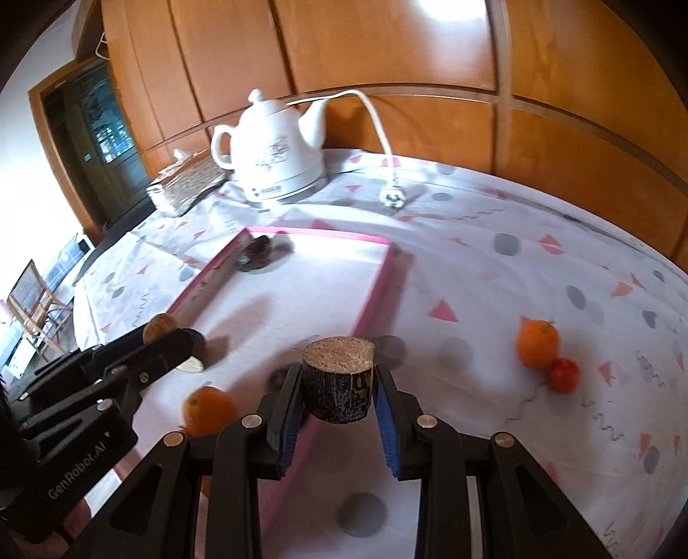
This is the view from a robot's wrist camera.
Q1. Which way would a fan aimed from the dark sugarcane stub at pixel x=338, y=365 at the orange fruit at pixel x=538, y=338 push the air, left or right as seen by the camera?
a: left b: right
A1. b

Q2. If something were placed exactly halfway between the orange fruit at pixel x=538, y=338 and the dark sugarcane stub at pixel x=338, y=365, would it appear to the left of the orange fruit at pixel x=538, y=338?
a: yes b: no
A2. a

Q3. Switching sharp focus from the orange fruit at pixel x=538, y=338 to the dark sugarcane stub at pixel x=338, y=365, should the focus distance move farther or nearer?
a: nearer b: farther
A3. a

